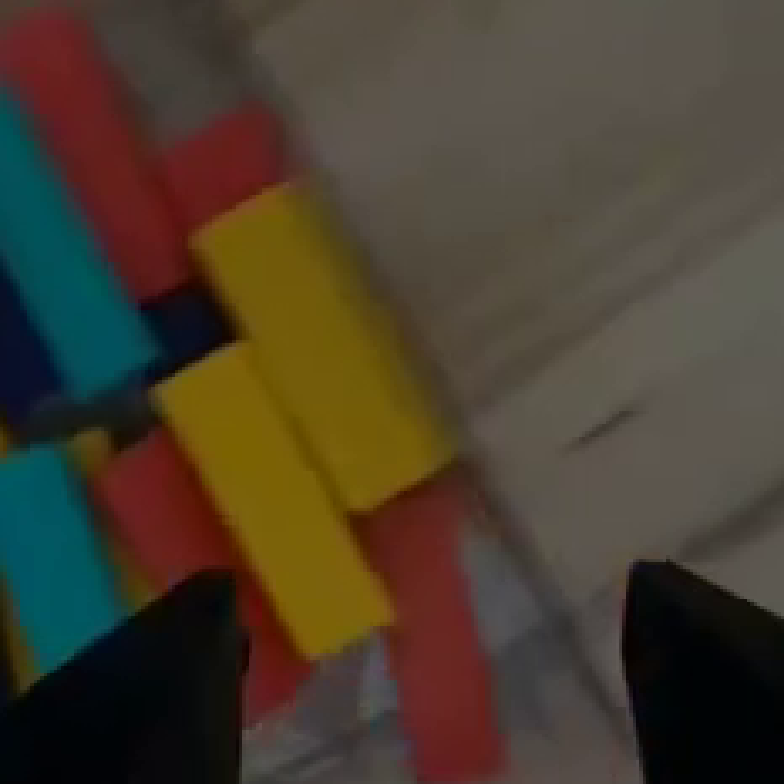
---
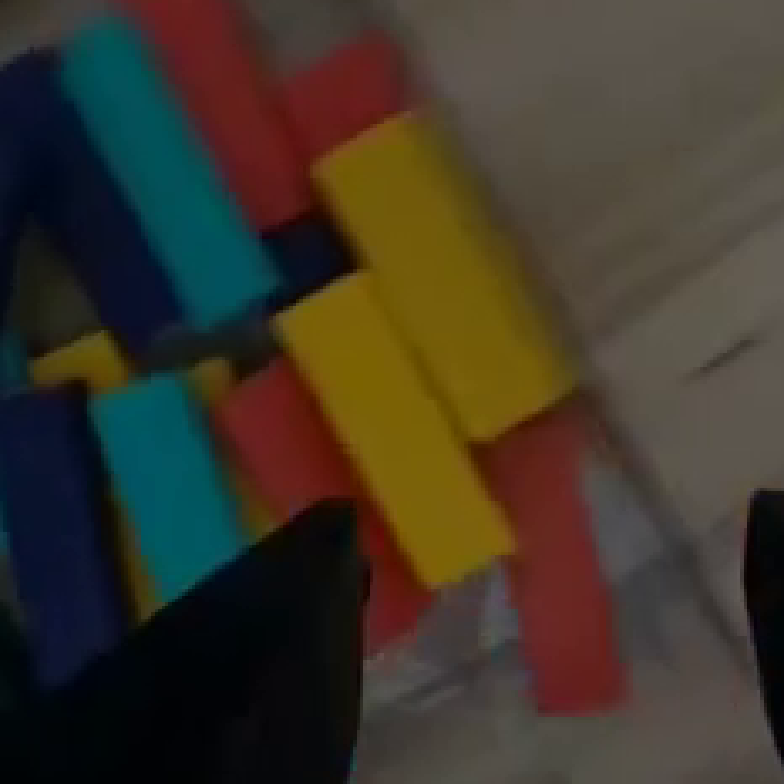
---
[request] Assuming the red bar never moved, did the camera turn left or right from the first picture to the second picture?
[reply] left
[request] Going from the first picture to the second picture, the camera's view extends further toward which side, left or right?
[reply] left
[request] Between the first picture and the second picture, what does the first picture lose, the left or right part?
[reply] left
